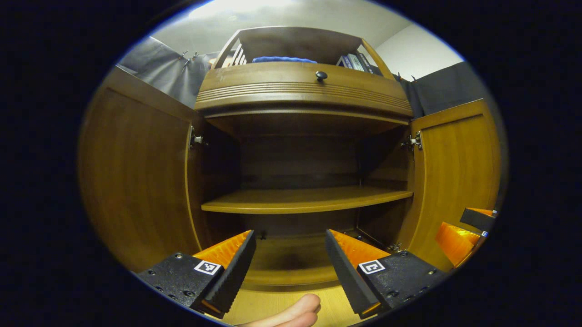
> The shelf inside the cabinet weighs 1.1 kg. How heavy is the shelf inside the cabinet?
1.1 kg
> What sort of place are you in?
Indoors, in a room
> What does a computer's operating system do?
It manages the computer's hardware and lets other programs run on it.
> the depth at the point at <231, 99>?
About 24.0 centimeters.
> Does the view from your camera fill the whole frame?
No, it's a round fisheye view with black around the edges.
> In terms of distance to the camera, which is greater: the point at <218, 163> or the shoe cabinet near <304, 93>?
The point at <218, 163> is further away.
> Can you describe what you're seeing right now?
I see a wooden cabinet with its two doors open and a shelf inside, with black and orange gripper fingers in front of it and part of someone's bare skin at the bottom.
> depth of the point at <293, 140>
Depth: 57.4 centimeters.
